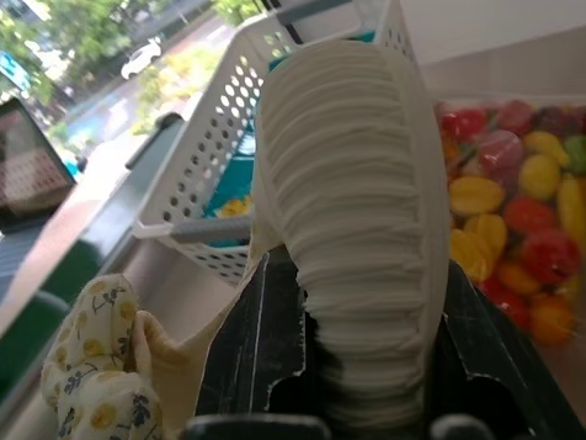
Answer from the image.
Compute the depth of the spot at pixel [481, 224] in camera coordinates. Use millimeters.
The spot at pixel [481, 224] sits about 294 millimetres away.
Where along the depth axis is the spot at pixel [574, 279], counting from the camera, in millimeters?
Depth: 272 millimetres.
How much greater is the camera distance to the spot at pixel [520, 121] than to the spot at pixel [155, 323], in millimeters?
The spot at pixel [520, 121] sits 191 millimetres further back.
